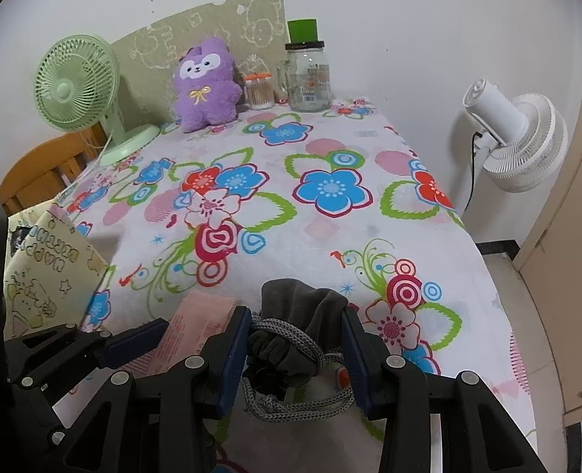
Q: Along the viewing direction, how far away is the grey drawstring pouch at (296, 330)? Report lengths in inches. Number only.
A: 4.1
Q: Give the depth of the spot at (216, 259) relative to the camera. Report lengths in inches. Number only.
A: 8.3
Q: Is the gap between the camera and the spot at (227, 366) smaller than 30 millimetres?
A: no
